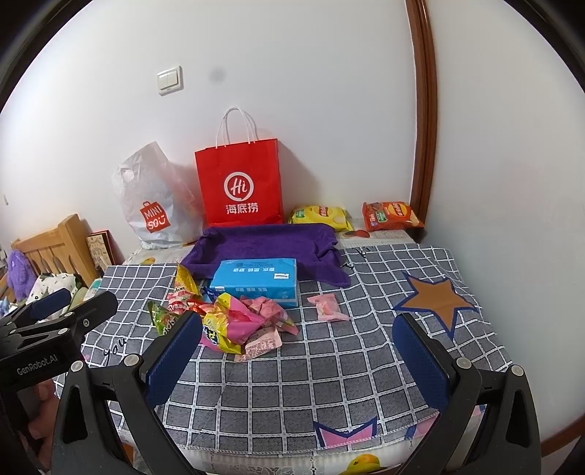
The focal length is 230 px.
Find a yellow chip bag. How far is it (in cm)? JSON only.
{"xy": [333, 216], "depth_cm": 67.3}
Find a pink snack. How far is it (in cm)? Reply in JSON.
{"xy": [328, 309], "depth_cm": 36.5}
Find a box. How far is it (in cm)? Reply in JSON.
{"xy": [251, 277], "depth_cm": 39.5}
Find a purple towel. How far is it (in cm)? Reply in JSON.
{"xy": [309, 244], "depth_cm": 59.1}
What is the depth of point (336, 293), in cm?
43.4
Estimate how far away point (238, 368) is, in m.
0.286
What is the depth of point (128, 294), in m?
0.432
